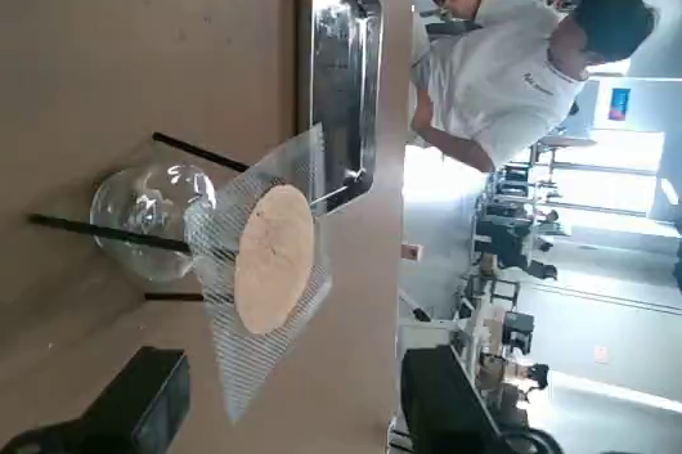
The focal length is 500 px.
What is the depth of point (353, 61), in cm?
64.2
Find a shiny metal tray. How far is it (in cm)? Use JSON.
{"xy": [340, 13], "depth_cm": 59.3}
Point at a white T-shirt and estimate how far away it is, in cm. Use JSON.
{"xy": [499, 95], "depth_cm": 153.7}
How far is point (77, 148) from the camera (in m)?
0.29
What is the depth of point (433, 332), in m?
2.79
